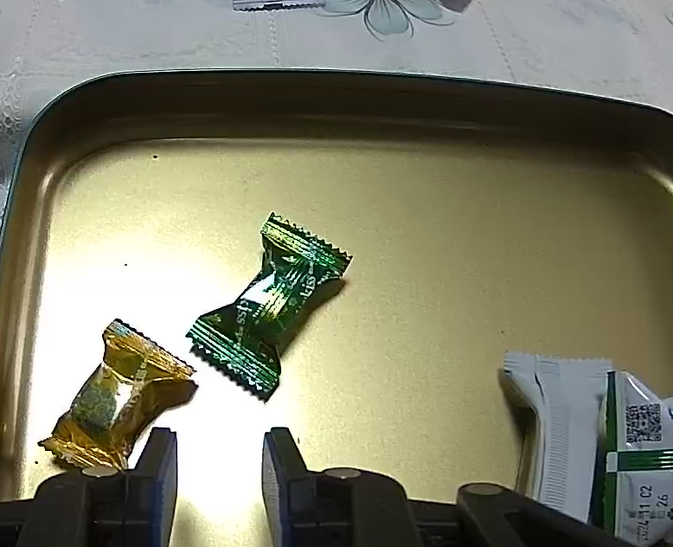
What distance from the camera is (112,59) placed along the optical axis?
284 millimetres

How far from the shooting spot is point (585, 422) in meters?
0.199

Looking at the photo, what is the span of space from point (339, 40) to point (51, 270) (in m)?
0.183

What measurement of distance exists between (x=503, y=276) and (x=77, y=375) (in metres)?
0.162

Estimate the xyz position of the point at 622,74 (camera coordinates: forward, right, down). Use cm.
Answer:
(33.9, 17.0, -11.4)

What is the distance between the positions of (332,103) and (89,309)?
0.411 ft

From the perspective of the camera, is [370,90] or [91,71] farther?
[91,71]

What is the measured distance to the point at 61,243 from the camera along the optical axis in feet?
0.731

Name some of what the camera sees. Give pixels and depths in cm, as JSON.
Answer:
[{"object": "green candy", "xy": [269, 303], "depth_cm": 21.2}, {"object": "gold metal tray", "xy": [431, 134], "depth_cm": 27.4}, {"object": "gold candy", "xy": [115, 399], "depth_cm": 18.4}]

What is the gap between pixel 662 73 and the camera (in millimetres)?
350

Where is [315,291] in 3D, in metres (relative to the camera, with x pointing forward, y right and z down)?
(0.222, -0.007, 0.006)

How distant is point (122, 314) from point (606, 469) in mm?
173

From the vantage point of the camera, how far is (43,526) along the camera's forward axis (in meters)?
0.077

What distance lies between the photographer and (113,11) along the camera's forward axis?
11.93 inches

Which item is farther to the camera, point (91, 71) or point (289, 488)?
point (91, 71)

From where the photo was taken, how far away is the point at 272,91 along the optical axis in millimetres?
246

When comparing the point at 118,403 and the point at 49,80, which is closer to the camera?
the point at 118,403

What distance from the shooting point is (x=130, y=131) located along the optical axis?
0.813 ft
